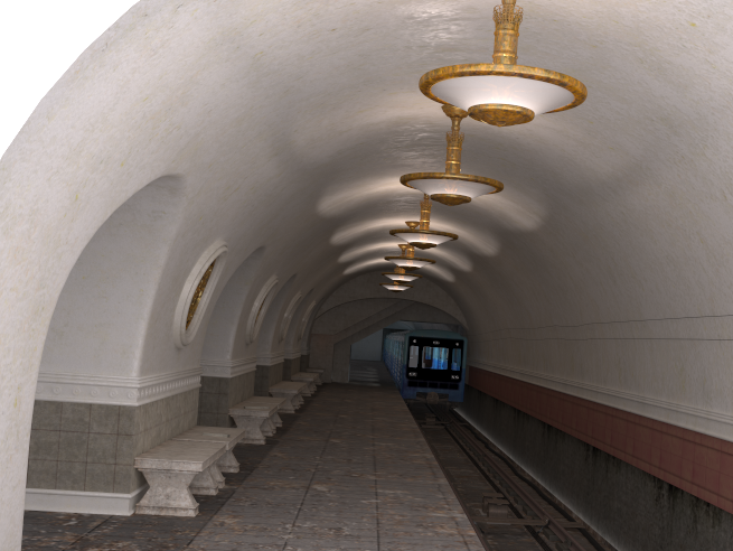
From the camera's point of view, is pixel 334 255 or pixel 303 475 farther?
pixel 334 255

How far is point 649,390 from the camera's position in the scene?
478 inches

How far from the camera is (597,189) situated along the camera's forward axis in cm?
1072

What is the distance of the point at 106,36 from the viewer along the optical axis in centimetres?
485

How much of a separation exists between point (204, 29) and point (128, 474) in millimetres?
4728

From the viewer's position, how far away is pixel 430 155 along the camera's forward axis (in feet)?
40.1

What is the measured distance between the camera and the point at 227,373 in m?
15.0

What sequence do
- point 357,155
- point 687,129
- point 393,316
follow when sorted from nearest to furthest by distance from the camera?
point 687,129 → point 357,155 → point 393,316

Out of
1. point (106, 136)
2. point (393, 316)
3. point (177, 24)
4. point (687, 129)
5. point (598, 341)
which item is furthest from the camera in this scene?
point (393, 316)

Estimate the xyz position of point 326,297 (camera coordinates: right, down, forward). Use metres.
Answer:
(-1.29, 0.72, 32.44)

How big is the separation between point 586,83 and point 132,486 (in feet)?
17.4

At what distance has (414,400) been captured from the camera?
35117 millimetres

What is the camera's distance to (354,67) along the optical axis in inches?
309

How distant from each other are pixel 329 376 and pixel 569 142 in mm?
25983

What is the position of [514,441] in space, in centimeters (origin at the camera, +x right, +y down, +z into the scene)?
(355, 399, 2351)

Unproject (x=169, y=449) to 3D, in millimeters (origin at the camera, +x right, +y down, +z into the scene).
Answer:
(-1908, 1696, 9766)

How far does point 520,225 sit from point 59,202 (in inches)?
407

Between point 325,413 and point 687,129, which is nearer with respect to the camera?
point 687,129

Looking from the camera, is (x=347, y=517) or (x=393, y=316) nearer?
(x=347, y=517)

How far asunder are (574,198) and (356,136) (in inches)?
114

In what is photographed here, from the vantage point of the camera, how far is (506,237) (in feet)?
55.8

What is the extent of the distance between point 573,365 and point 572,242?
3.85 meters

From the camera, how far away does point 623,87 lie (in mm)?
7642
